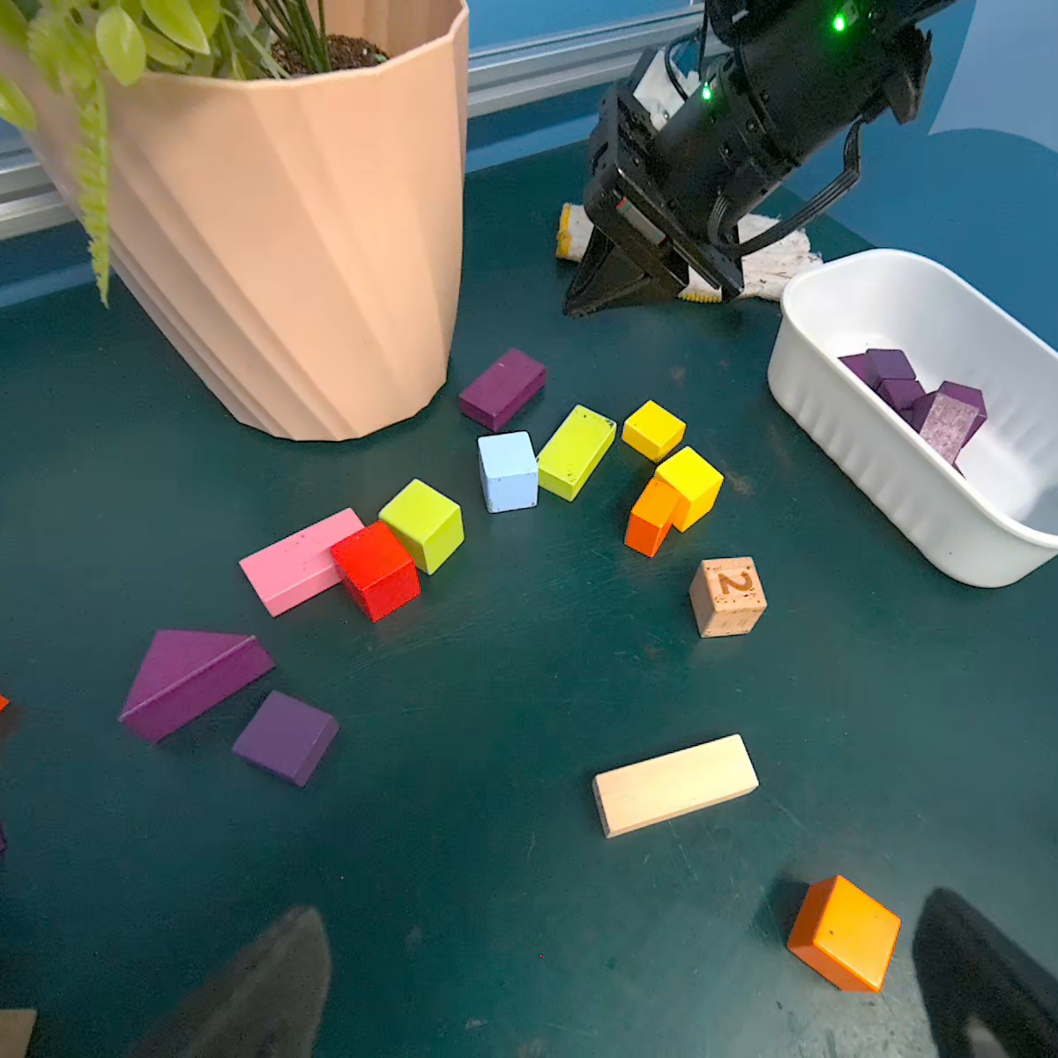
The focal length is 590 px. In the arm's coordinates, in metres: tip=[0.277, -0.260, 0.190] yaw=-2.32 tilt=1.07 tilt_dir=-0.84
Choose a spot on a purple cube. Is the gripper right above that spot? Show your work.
Purple cube: pixel (283, 738)
Spot straight below the gripper: (550, 971)
Offset right in the image: about -0.120 m
Offset up in the image: about 0.078 m
Image right, in the arm's axes = (cos(yaw), sin(yaw)) = (cos(-2.32), sin(-2.32)) = (-0.681, -0.732)
Image up, in the arm's axes = (-sin(yaw), cos(yaw)) = (0.732, -0.681)
Move = offset right * image right + offset up * image up = -0.120 * (-0.681, -0.732) + 0.078 * (0.732, -0.681) = (0.139, 0.035) m
New position = tip + move = (0.277, -0.260) + (0.139, 0.035) = (0.416, -0.225) m
Length of the move = sqrt(0.139^2 + 0.035^2) = 0.143 m
Lined up (within 0.02 m)? 0.143 >= 0.02, so no
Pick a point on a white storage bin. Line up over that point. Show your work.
White storage bin: pixel (973, 540)
Spot straight below the gripper: (550, 971)
Offset right in the image: about 0.229 m
Offset up in the image: about 0.195 m
Image right, in the arm's axes = (cos(yaw), sin(yaw)) = (cos(-2.32), sin(-2.32)) = (-0.681, -0.732)
Image up, in the arm's axes = (-sin(yaw), cos(yaw)) = (0.732, -0.681)
Move = offset right * image right + offset up * image up = 0.229 * (-0.681, -0.732) + 0.195 * (0.732, -0.681) = (-0.013, -0.300) m
New position = tip + move = (0.277, -0.260) + (-0.013, -0.300) = (0.264, -0.560) m
Length of the move = sqrt((-0.013)^2 + (-0.300)^2) = 0.300 m
Lined up already (within 0.02 m)? 0.300 >= 0.02, so no
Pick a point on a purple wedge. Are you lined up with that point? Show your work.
Purple wedge: pixel (194, 680)
Spot straight below the gripper: (550, 971)
Offset right in the image: about -0.159 m
Offset up in the image: about 0.098 m
Image right, in the arm's axes = (cos(yaw), sin(yaw)) = (cos(-2.32), sin(-2.32)) = (-0.681, -0.732)
Image up, in the arm's axes = (-sin(yaw), cos(yaw)) = (0.732, -0.681)
Move = offset right * image right + offset up * image up = -0.159 * (-0.681, -0.732) + 0.098 * (0.732, -0.681) = (0.180, 0.050) m
New position = tip + move = (0.277, -0.260) + (0.180, 0.050) = (0.457, -0.210) m
Length of the move = sqrt(0.180^2 + 0.050^2) = 0.187 m
Lined up (within 0.02 m)? 0.187 >= 0.02, so no
